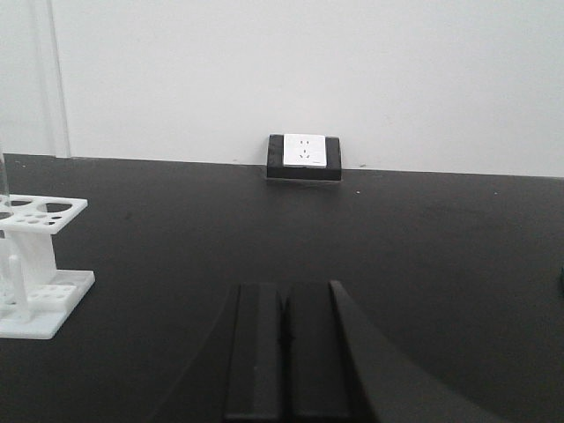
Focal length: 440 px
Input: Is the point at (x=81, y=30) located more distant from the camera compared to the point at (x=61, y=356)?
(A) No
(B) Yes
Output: B
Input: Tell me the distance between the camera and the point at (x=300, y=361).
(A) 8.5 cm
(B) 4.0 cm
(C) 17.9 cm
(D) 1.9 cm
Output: A
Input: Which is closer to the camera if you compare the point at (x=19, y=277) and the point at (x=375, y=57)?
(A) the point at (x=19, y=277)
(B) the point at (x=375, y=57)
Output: A
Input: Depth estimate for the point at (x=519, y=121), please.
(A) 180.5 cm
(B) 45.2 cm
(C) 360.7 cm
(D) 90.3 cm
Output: D
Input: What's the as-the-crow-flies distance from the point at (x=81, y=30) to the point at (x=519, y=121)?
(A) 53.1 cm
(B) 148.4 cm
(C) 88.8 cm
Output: C
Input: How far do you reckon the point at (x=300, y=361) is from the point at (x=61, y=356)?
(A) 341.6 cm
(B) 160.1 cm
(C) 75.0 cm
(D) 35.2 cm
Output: D
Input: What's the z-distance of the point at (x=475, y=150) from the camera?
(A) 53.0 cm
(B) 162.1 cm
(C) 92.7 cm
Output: C
